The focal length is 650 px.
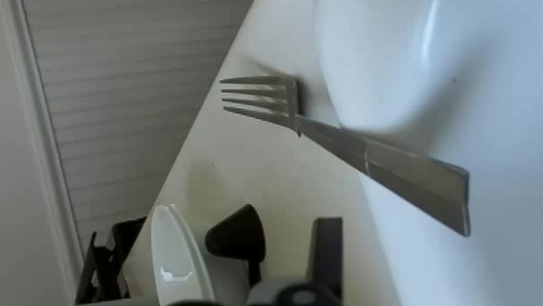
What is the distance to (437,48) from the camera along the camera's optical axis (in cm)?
20.3

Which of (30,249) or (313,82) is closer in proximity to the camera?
(313,82)

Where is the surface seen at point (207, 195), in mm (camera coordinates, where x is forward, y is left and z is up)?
(483, 46, -31)

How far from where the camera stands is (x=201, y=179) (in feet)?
1.611

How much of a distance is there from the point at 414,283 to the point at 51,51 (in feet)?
6.317

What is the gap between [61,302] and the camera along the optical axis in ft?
5.770

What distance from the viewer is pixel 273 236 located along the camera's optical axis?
14.83 inches

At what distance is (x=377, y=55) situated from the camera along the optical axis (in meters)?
0.219

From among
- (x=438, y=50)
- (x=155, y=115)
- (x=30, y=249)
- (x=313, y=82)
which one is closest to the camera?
(x=438, y=50)

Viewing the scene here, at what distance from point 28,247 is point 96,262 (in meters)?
0.904

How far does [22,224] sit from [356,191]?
168.0 centimetres

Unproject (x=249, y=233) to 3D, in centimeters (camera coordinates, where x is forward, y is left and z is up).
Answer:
(38.9, 1.3, -4.8)

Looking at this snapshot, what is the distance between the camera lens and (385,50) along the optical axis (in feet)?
0.709

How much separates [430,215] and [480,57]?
54 mm

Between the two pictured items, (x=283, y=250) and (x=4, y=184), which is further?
(x=4, y=184)

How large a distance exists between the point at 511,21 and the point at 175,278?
13.11 inches

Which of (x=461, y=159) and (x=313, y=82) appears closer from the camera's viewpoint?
(x=461, y=159)

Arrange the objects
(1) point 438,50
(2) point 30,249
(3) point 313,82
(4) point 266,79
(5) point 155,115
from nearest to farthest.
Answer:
(1) point 438,50, (3) point 313,82, (4) point 266,79, (2) point 30,249, (5) point 155,115

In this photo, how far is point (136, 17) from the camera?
2.121m

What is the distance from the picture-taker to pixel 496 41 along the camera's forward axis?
203mm

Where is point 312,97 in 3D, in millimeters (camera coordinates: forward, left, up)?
(296, -19, 25)

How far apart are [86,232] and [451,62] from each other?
174.5 centimetres

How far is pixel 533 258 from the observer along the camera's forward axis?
0.209m
